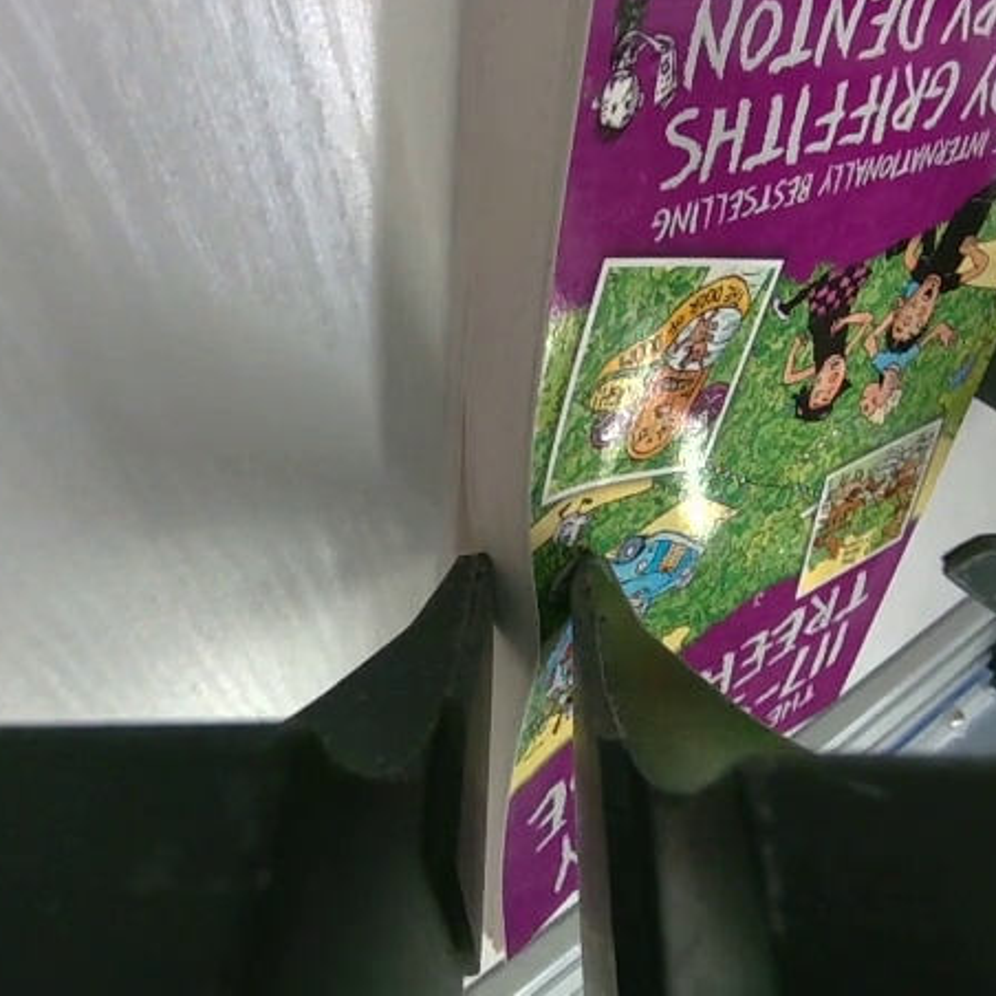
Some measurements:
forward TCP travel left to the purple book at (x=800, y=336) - 2.9 cm
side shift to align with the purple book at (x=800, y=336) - right 4.5 cm
